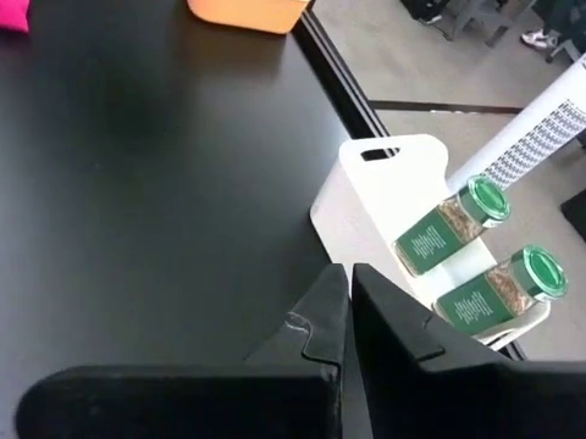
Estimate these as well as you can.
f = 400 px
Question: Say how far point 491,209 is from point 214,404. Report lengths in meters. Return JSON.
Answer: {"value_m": 0.322}

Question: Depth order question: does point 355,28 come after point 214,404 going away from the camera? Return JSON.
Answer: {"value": true}

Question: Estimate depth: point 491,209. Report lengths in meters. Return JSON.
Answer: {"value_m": 0.309}

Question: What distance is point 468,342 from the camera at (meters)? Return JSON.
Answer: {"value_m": 0.064}

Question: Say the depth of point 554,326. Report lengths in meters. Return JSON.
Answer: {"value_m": 1.695}

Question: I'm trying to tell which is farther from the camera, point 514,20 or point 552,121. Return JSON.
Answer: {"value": "point 514,20"}

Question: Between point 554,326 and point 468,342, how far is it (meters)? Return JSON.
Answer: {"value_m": 2.042}

